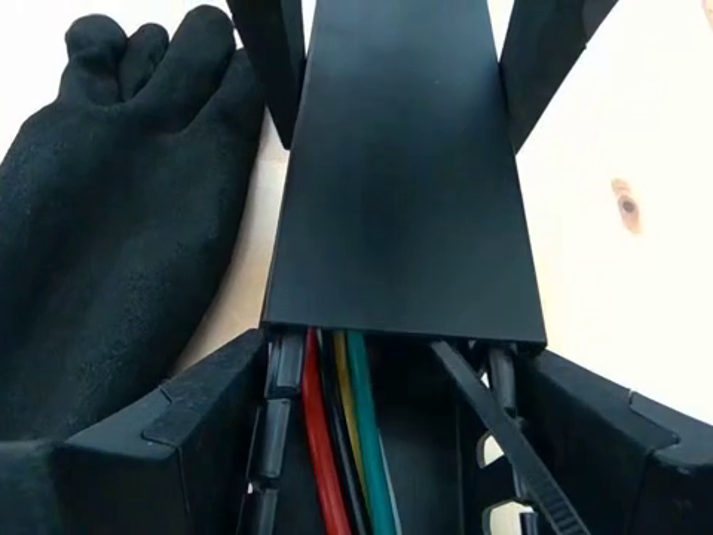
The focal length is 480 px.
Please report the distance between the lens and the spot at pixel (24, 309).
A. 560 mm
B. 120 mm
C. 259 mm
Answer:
B.
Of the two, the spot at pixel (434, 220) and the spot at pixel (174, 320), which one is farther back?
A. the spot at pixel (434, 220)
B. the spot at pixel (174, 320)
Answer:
B.
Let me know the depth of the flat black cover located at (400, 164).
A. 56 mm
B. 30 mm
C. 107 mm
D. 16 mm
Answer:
C.
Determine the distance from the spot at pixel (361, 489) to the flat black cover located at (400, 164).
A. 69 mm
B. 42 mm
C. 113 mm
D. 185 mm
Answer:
A.
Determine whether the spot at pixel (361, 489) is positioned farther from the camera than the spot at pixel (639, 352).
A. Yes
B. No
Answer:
B.
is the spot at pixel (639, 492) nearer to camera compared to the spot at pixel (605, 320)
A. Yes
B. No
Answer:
A.
